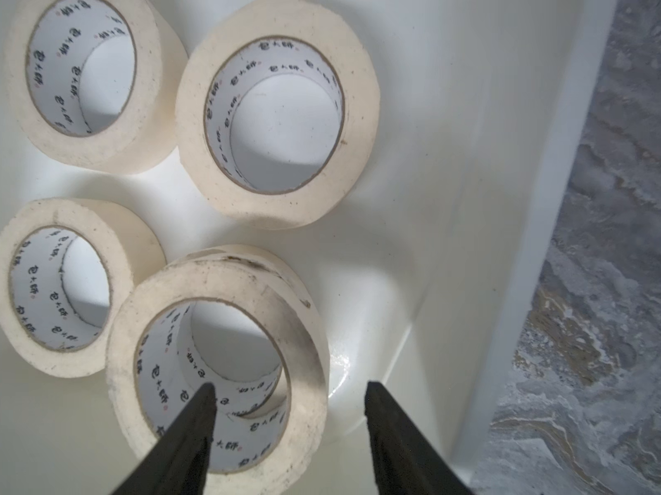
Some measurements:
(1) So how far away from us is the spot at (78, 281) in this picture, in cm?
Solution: 20.1
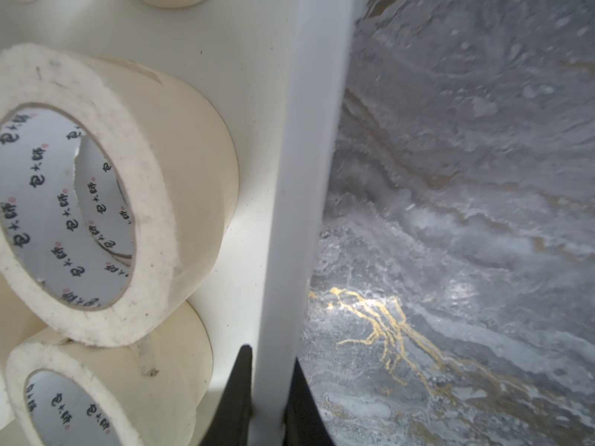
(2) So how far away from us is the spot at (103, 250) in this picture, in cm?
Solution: 12.5
